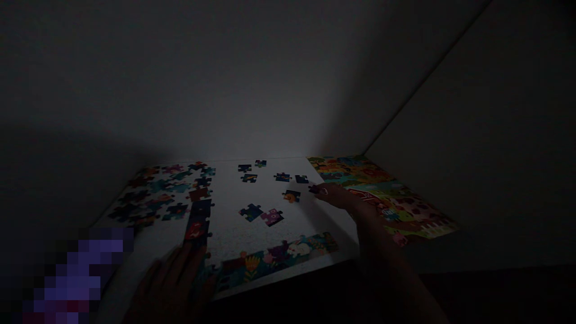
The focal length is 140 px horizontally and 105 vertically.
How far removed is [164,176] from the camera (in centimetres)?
44.0

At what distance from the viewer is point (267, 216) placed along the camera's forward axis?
0.359 meters

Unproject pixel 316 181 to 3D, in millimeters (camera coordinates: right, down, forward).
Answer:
(110, 88, 503)

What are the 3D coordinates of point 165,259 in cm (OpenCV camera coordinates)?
(-21.9, 23.4, 25.5)

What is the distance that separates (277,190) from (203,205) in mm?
204

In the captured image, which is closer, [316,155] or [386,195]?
[386,195]

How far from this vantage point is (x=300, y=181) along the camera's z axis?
0.492 meters

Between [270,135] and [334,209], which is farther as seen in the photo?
[270,135]

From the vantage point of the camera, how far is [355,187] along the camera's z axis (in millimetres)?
502

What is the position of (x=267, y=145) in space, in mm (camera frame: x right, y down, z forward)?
(-76, -92, 582)

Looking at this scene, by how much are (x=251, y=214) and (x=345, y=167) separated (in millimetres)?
452

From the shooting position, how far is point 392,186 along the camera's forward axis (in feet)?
1.739

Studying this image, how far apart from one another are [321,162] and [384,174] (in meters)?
0.275

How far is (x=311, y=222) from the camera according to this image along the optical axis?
1.173 feet

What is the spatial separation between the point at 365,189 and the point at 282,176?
299 mm

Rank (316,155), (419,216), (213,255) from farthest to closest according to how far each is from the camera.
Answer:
(316,155) → (419,216) → (213,255)

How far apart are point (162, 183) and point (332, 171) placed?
1.878 feet

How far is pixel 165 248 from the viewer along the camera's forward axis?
0.272 m

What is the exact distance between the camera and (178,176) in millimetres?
449

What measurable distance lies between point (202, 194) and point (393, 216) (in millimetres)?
557

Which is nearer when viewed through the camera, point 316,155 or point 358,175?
point 358,175

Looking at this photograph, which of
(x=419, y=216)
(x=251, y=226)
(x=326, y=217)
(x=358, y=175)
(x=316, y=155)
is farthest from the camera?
(x=316, y=155)

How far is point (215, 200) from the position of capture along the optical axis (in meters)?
0.382
